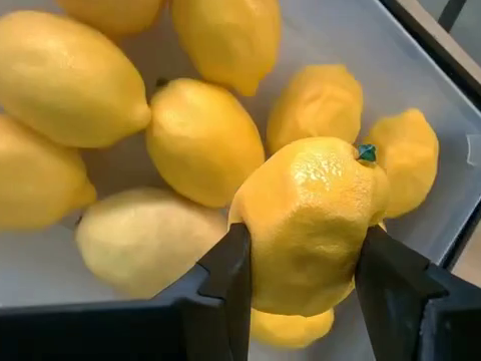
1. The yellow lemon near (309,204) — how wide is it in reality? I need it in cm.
Approx. 4.3 cm.
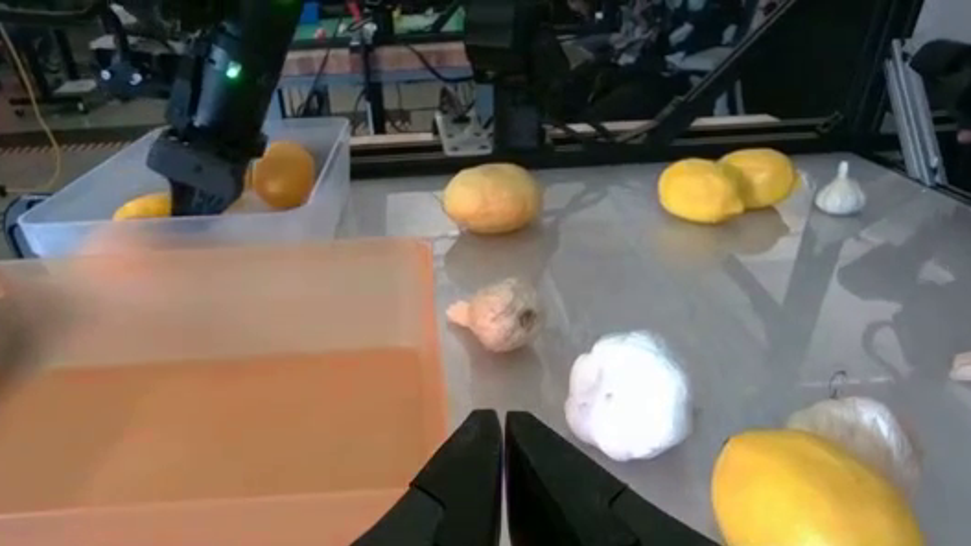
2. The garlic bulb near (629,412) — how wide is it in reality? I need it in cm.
Approx. 5.1 cm.
